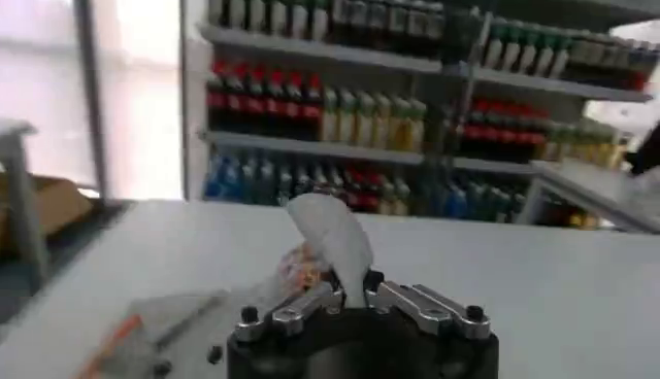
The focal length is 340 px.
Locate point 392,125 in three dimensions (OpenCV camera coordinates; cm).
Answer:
(24.4, -27.4, 135.6)

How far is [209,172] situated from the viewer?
1.340 meters

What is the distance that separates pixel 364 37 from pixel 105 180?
5.231ft

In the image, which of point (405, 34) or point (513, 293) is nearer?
point (513, 293)

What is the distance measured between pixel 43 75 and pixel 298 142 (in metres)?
1.424

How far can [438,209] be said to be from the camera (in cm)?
138.5

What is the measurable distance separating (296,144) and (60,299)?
3.332 feet

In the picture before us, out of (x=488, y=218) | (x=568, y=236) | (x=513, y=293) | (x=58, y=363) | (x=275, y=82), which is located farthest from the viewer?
(x=488, y=218)

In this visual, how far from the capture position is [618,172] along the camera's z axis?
1.315m

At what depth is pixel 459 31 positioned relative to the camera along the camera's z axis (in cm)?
120.3

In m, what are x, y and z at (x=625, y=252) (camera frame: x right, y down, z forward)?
(0.555, 0.111, 0.636)

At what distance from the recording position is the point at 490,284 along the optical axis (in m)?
0.472

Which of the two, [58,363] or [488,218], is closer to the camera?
[58,363]

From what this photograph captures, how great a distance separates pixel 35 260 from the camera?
959mm

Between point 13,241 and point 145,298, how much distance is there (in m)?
1.659

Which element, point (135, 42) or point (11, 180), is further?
point (135, 42)

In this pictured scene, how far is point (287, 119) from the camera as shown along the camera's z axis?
1.310 meters

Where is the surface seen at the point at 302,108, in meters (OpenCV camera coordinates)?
(-0.107, -0.322, 1.288)

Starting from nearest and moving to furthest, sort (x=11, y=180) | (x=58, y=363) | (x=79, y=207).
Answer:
(x=58, y=363)
(x=11, y=180)
(x=79, y=207)

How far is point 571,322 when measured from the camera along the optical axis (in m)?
0.421

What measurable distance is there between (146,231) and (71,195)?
1661mm

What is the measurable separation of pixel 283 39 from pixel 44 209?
4.601 feet

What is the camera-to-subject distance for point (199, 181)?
1.463m
